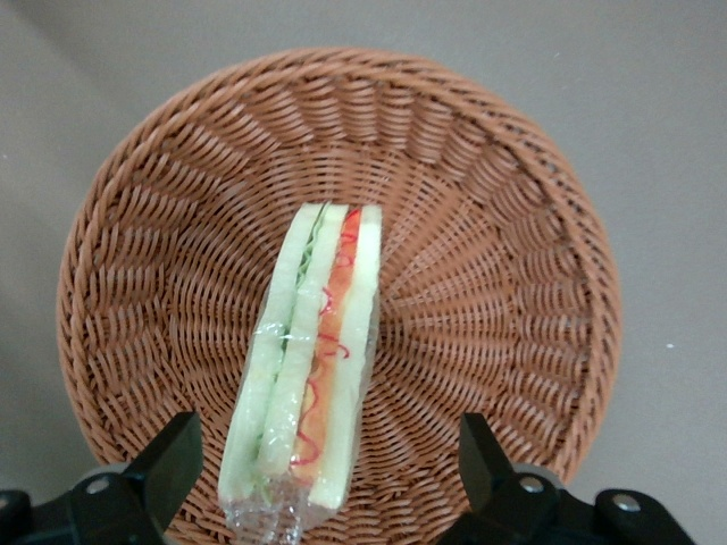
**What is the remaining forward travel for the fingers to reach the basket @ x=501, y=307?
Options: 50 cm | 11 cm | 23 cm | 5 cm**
11 cm

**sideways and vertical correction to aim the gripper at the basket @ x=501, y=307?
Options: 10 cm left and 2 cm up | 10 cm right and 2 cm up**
10 cm right and 2 cm up

